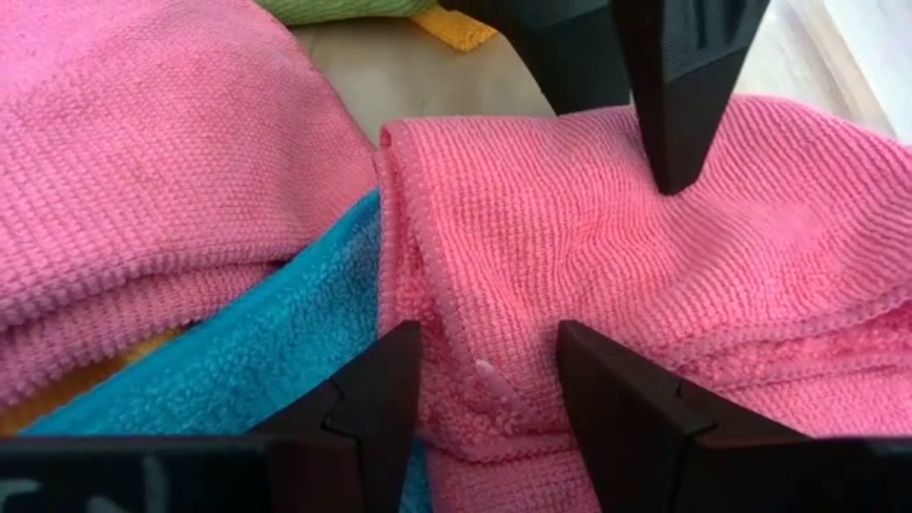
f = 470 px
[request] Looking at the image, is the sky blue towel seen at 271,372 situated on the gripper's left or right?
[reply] left
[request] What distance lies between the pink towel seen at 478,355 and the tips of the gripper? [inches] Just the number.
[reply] 0.3
